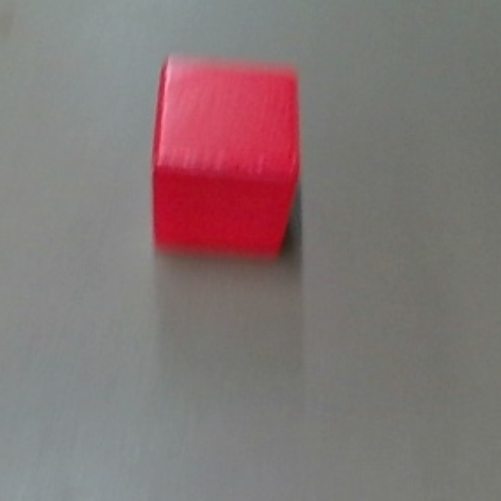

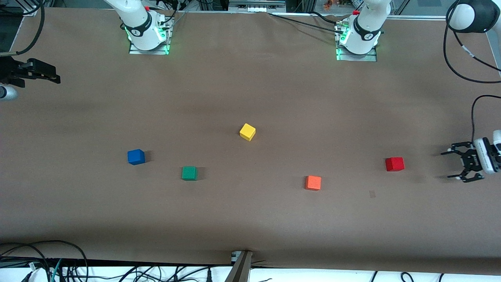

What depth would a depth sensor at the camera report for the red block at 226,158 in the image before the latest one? Approx. 22.1 cm
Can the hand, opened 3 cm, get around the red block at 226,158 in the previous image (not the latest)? No
